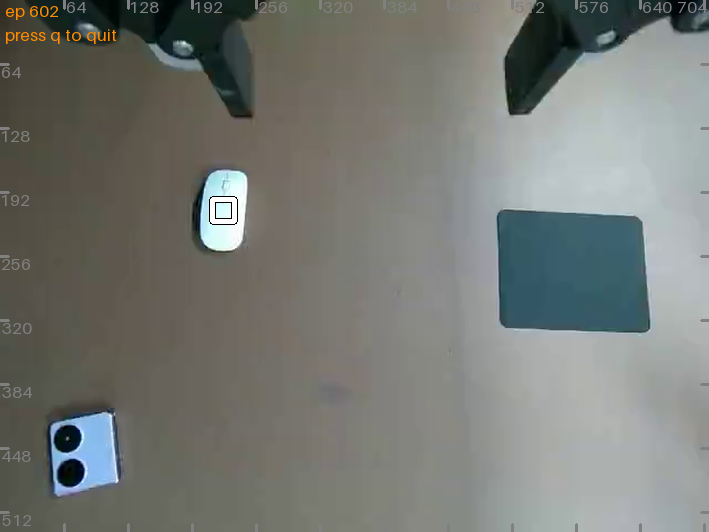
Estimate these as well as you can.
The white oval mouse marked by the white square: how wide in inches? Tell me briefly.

I'd say 2.3 inches.

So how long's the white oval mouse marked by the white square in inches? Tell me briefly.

Best guess, 4.4 inches.

